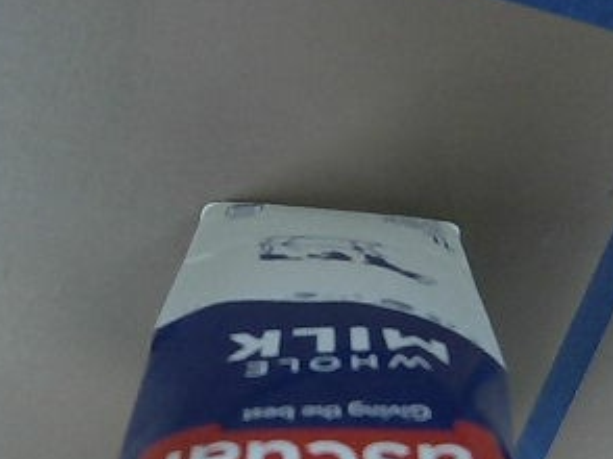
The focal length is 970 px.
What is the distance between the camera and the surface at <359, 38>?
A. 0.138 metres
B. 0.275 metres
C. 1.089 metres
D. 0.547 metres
B. 0.275 metres
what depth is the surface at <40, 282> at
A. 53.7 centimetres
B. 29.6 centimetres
B. 29.6 centimetres
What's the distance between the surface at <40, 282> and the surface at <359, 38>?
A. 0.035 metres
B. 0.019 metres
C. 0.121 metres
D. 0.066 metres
C. 0.121 metres
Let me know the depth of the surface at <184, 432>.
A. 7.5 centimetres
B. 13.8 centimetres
B. 13.8 centimetres
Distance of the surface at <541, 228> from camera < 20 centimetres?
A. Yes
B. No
B. No
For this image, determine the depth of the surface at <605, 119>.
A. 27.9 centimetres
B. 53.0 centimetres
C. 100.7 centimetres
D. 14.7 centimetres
A. 27.9 centimetres
